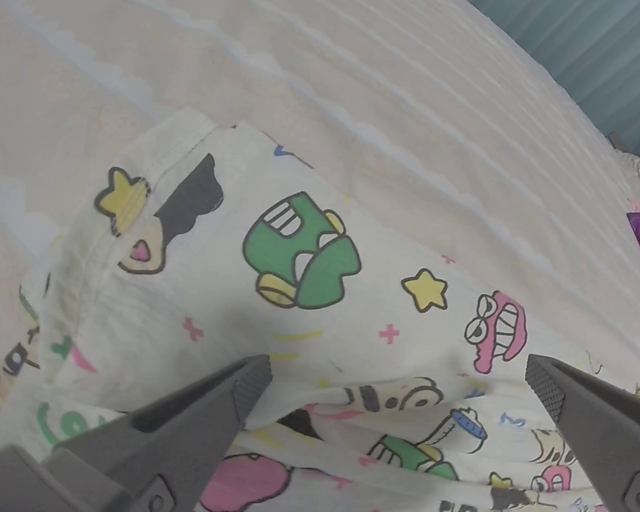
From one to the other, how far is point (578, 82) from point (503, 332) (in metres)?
1.658

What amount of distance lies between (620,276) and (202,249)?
18.58 inches

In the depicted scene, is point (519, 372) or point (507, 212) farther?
point (507, 212)

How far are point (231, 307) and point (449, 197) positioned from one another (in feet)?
0.478

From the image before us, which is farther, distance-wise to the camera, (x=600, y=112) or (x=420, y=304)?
(x=600, y=112)

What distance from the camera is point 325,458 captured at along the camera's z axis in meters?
0.093

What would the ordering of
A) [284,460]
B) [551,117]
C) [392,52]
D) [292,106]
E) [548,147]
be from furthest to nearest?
[551,117], [548,147], [392,52], [292,106], [284,460]

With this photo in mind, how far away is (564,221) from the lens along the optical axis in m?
0.225

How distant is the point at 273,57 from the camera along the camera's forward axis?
0.546 feet

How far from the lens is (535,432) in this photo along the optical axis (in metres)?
0.109

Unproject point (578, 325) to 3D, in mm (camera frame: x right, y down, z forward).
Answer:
(209, 67, 166)

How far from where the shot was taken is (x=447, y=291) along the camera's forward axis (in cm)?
13.2

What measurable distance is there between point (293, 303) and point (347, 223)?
0.154ft

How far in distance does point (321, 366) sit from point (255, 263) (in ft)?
0.155

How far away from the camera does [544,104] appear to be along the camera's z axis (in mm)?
409

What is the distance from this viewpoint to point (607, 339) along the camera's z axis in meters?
0.175

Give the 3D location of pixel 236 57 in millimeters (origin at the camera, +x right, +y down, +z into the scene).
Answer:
(-60, -123, 155)

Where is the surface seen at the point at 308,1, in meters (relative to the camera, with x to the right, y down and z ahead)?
(-0.028, -0.252, 0.220)

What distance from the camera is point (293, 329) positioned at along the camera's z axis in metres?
0.108

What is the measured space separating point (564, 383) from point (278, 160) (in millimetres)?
147

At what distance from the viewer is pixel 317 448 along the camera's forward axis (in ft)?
0.309

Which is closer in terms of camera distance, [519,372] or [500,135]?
[519,372]

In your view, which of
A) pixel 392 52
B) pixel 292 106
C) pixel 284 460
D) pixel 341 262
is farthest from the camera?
pixel 392 52
